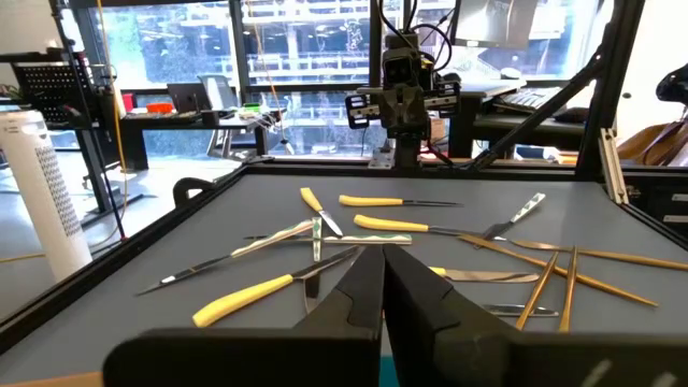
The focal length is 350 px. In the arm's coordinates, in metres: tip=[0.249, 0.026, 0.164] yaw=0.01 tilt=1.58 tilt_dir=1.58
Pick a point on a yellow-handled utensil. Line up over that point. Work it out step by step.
Yellow-handled utensil: at (228, 304)
Spot straight below the gripper: below the image
Offset right in the image: about -0.131 m
Offset up in the image: about 0.194 m
Image right, in the arm's axes = (cos(yaw), sin(yaw)) = (cos(0.01), sin(0.01)) = (1.000, 0.010)
Image up, in the arm's axes = (-sin(yaw), cos(yaw)) = (-0.010, 1.000)
Move = offset right * image right + offset up * image up = -0.131 * (1.000, 0.010) + 0.194 * (-0.010, 1.000) = (-0.133, 0.193) m
Target = tip + move = (0.249, 0.026) + (-0.133, 0.193) = (0.116, 0.219) m
Distance to move = sqrt((-0.133)^2 + 0.193^2) = 0.234 m
Lined up already (within 0.02 m)? 0.234 >= 0.02, so no
